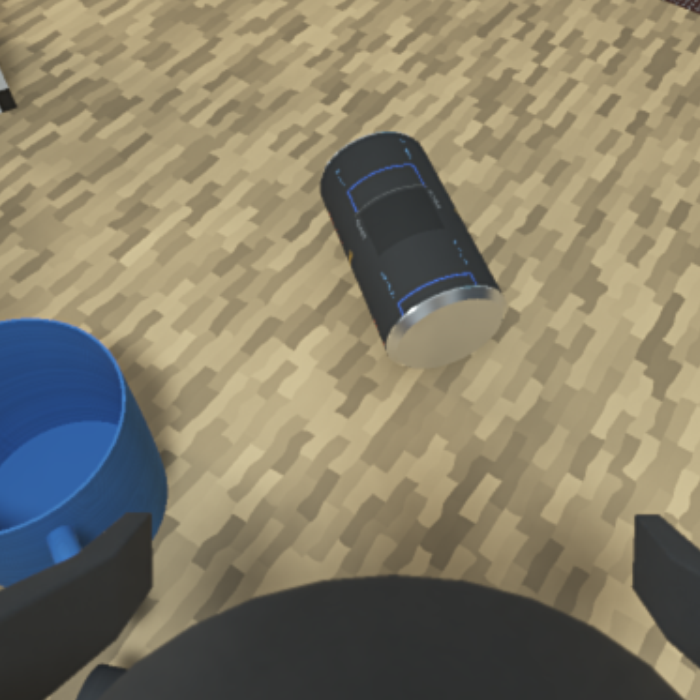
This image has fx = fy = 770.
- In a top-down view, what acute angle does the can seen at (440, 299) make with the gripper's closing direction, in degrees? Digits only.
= 70
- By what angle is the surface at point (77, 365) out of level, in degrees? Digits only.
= 89
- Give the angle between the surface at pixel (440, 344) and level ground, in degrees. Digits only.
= 90
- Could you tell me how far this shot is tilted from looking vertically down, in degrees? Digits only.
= 32
